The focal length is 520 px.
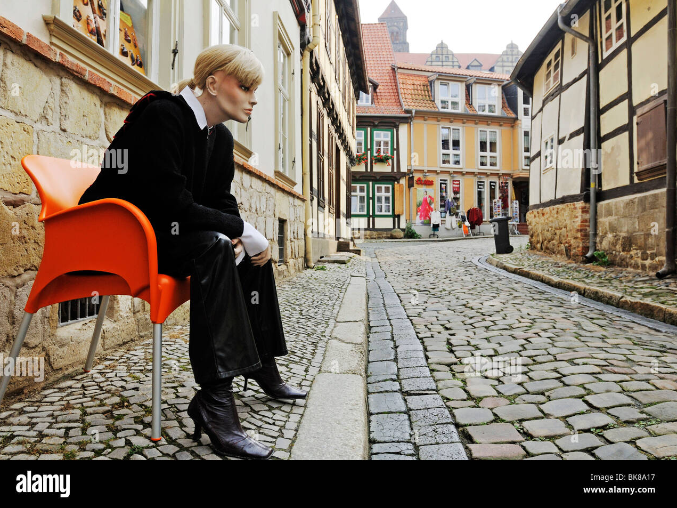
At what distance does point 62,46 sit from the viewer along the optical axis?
108 inches

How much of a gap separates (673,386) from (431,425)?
1.47 m

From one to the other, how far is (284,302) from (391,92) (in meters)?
26.2

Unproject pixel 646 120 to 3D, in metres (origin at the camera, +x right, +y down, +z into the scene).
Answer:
(4.69, -2.03, 7.87)

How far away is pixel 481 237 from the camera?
24.1m

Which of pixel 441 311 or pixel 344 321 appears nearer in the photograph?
pixel 344 321

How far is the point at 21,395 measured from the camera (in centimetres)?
224

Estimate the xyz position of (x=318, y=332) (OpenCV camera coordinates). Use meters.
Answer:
(-0.16, 0.64, 4.16)

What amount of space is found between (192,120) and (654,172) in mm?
7754

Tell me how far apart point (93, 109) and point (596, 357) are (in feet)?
11.4

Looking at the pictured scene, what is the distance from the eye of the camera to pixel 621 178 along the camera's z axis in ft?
29.1

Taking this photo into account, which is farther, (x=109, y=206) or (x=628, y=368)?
(x=628, y=368)

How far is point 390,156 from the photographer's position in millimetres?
28892

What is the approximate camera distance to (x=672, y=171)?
6916 millimetres

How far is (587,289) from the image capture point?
6589 mm

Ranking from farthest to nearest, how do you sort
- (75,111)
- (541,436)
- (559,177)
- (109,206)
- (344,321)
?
(559,177), (344,321), (75,111), (541,436), (109,206)

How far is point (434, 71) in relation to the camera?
3050 cm

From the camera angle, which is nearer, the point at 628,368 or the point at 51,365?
the point at 51,365

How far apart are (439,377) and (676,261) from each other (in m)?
5.37

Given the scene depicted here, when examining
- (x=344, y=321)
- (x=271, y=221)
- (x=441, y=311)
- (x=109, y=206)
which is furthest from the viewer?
(x=271, y=221)

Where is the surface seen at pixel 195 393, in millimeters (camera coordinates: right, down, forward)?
(-680, 659, 2441)

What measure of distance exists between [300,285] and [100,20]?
427cm

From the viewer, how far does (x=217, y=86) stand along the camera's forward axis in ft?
6.69
